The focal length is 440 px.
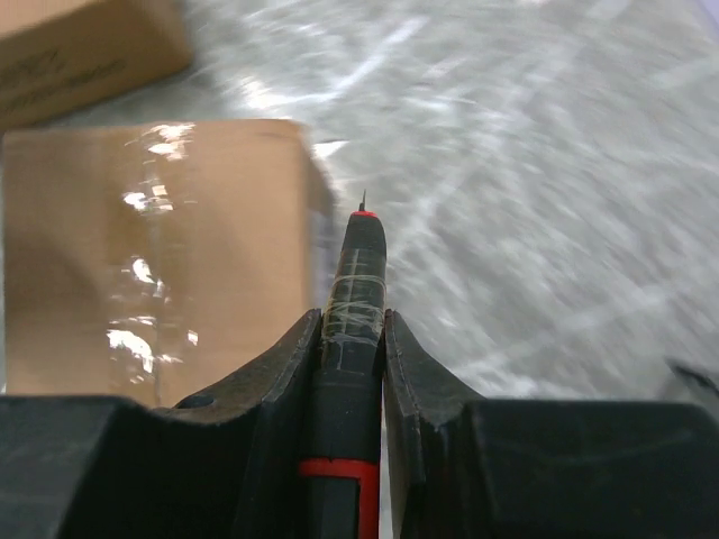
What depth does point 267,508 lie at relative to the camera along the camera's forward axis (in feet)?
0.237

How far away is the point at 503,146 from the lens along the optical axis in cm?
33.3

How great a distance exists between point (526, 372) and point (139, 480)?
1.080 feet

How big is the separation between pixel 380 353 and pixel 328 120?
25.1cm

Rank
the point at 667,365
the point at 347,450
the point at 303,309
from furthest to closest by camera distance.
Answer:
the point at 667,365
the point at 303,309
the point at 347,450

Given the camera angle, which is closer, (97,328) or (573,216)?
(97,328)

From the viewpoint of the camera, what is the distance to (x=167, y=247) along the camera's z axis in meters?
0.231

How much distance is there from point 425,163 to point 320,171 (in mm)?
79

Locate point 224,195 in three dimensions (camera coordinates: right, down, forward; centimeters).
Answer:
(-7.5, -3.7, 23.0)

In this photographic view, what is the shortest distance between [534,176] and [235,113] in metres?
0.232

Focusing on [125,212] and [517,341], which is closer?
[125,212]

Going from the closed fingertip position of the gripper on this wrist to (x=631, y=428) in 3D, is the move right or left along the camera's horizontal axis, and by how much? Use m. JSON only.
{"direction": "right", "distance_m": 0.025}

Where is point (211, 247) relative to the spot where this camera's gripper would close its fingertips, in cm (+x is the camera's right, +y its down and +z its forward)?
(-7.6, -2.9, 8.1)

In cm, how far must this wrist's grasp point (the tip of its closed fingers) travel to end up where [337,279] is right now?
1.5

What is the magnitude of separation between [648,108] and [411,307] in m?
0.235

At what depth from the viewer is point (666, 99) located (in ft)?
1.087

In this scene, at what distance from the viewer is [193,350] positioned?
229 millimetres

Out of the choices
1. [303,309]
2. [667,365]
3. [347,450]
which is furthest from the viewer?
[667,365]

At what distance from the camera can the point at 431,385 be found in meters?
0.086

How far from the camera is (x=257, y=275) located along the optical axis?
22.9 centimetres

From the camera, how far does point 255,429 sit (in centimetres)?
6.3

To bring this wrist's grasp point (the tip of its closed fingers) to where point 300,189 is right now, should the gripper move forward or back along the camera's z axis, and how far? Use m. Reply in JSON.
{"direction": "forward", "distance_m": 0.080}

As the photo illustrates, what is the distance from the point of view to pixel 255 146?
0.230 metres

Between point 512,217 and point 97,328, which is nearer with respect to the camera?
point 97,328

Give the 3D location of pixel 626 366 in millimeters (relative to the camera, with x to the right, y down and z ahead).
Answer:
(195, 75, 330)

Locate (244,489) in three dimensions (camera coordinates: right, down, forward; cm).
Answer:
(-1.7, 3.1, 6.1)

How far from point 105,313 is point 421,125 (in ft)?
0.806
